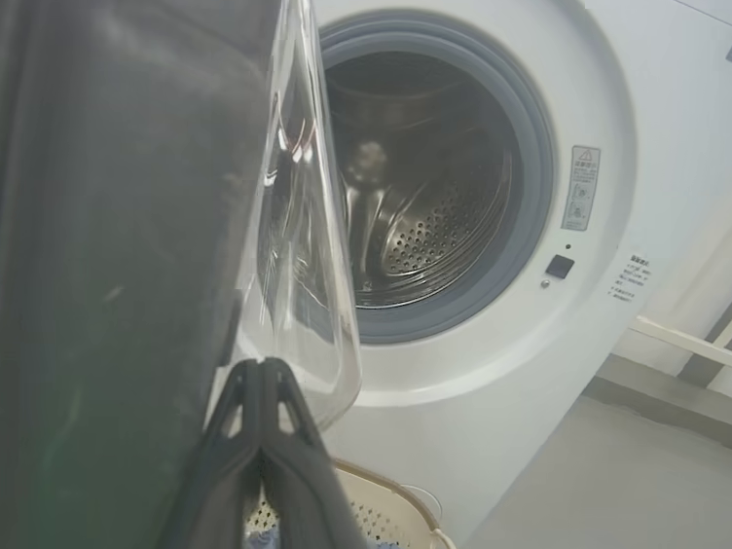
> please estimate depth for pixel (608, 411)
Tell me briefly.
Depth: 1.458 m.
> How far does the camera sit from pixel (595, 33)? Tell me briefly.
Maybe 0.472 m.
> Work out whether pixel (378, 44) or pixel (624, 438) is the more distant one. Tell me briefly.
Pixel (624, 438).
